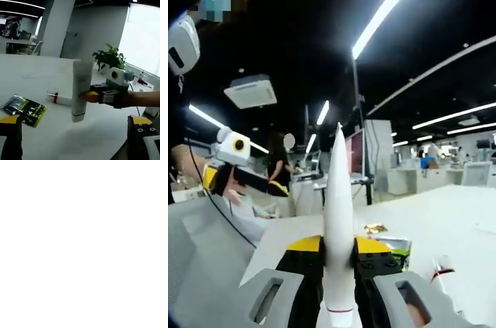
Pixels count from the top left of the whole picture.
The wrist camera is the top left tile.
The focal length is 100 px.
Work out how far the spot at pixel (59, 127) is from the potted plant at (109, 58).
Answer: 912 millimeters
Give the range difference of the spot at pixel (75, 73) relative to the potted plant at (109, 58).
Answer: -793 millimeters
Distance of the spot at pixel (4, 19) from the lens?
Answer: 3041 millimeters
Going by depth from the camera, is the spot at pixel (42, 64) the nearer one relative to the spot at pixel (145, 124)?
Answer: no
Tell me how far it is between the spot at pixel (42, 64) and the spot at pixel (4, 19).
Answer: 4897 millimeters
